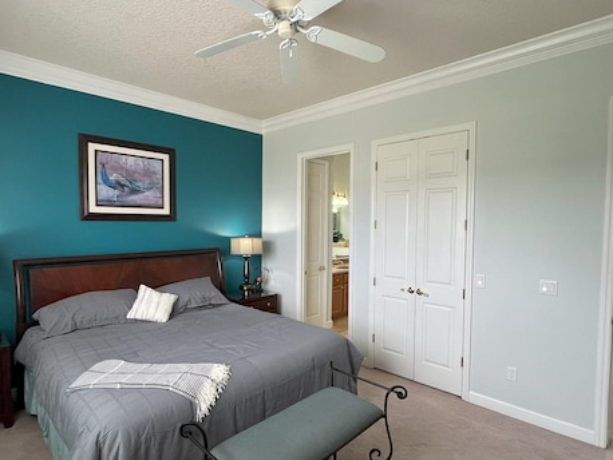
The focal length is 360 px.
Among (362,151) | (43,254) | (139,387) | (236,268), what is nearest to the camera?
(139,387)

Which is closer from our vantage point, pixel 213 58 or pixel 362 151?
pixel 213 58

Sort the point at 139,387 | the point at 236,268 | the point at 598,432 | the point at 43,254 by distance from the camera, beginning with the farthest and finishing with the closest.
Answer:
the point at 236,268, the point at 43,254, the point at 598,432, the point at 139,387

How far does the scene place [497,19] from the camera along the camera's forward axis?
8.07ft

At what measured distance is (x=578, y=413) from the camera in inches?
105

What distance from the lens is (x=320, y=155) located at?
14.2ft

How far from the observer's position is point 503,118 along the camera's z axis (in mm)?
3010

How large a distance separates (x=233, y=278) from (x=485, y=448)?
313 cm

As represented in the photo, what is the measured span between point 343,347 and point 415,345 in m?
1.17

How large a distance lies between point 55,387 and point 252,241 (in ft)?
8.55

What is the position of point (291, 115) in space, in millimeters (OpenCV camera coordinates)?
(-205, -1413, 4485)

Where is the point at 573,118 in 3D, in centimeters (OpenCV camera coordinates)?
(190, -80, 271)

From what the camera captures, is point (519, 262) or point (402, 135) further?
point (402, 135)

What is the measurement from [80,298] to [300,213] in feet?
8.34

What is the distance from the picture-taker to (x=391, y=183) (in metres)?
3.67

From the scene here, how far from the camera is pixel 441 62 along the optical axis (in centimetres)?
311

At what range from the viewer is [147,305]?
3.08m

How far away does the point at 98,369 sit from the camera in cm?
197

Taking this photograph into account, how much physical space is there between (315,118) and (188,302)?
8.32 feet

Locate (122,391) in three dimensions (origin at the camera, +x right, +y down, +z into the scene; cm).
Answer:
(-93, 81, 174)

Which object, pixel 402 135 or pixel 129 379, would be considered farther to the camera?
pixel 402 135

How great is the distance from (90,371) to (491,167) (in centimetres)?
324

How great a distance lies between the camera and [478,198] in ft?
10.3
